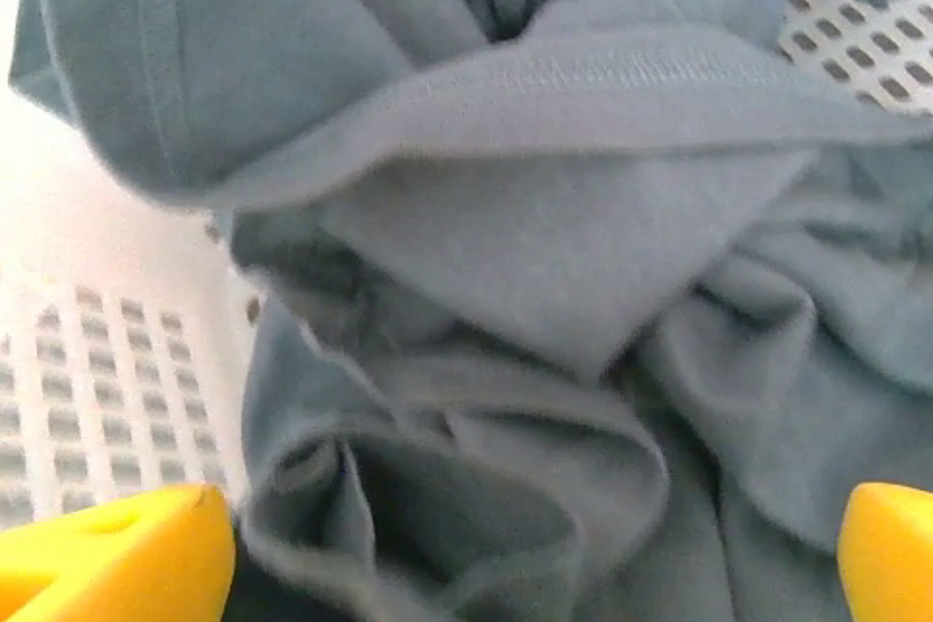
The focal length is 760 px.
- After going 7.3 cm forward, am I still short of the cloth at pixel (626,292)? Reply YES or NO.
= NO.
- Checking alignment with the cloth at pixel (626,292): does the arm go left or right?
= right
